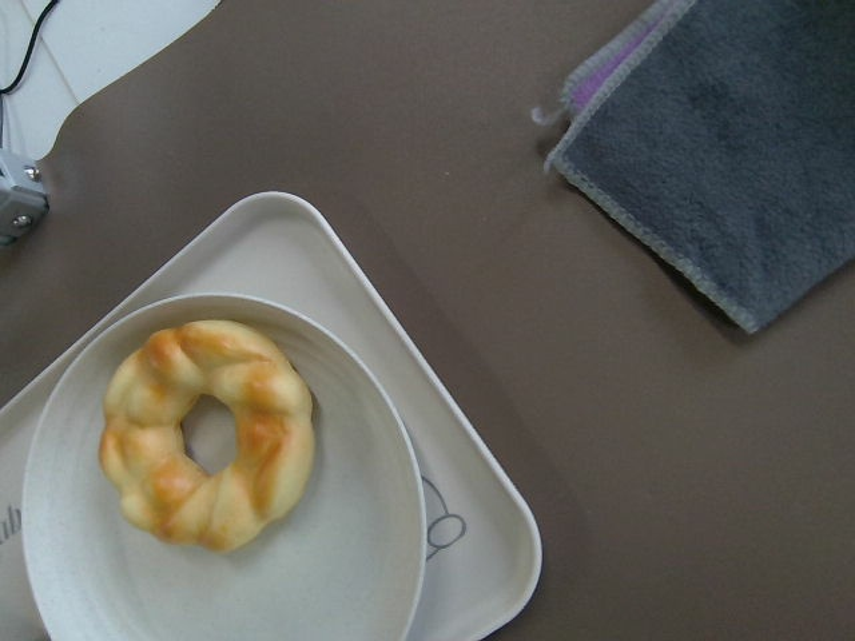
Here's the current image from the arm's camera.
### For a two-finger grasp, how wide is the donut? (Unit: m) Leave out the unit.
0.107

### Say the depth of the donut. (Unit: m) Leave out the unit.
0.292

